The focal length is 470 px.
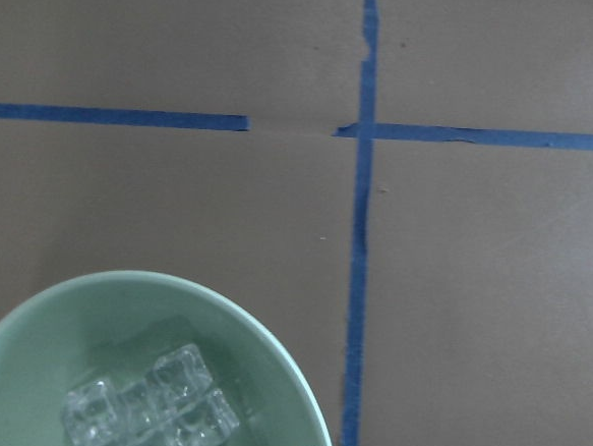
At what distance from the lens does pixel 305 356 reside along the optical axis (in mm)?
275

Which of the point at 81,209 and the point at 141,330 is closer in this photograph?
the point at 141,330

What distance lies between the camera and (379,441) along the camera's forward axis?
269mm

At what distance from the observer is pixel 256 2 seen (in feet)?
1.01

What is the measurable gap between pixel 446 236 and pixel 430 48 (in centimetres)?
12.3

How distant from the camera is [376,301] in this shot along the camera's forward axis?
28.1 centimetres

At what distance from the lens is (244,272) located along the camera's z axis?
0.925 ft

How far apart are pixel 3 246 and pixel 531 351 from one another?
0.32m

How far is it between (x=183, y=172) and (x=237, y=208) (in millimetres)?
40

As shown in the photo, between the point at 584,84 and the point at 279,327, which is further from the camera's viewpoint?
the point at 584,84

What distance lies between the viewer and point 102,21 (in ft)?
0.99

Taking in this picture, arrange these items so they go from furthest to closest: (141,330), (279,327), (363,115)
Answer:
(363,115) > (279,327) > (141,330)

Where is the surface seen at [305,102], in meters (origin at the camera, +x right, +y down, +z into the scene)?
(0.006, -0.076, 0.299)

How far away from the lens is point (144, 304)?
20.2cm

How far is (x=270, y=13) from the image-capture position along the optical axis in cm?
30.7

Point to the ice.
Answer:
[152,413]

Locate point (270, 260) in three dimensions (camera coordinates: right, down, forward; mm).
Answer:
(-16, 22, 283)

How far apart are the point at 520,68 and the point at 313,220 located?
16.6 cm
